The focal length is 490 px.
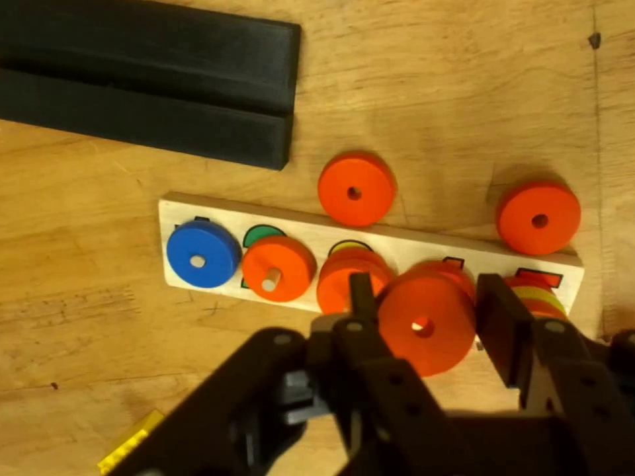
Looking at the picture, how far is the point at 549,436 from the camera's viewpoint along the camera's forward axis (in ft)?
0.289

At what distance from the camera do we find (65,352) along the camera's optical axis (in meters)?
0.338

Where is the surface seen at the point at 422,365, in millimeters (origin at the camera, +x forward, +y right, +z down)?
(167, 37, 45)

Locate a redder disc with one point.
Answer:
(446, 269)

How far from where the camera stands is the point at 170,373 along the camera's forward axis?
329 millimetres

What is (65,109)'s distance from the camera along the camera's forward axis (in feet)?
0.779

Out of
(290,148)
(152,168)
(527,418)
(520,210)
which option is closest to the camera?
(527,418)

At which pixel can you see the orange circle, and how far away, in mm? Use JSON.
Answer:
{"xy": [425, 330], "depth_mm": 168}

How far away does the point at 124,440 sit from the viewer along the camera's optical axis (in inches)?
13.83

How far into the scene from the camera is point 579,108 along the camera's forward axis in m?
0.204

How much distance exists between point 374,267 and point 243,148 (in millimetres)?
83

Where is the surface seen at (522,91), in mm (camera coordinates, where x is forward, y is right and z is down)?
(206, 89, -63)

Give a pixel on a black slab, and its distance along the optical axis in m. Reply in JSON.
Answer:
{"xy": [138, 80], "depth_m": 0.228}

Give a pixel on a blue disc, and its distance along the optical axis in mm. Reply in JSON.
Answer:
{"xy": [204, 252], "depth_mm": 251}

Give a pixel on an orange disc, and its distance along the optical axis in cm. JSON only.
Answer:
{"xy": [279, 267], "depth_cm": 24.3}

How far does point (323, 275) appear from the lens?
23.5cm

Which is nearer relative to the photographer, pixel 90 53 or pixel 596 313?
pixel 90 53

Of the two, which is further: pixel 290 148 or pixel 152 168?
pixel 152 168

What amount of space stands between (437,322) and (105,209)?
0.200m

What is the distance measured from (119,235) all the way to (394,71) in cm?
17.9

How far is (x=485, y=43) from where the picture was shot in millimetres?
201

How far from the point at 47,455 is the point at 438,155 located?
38.9 cm
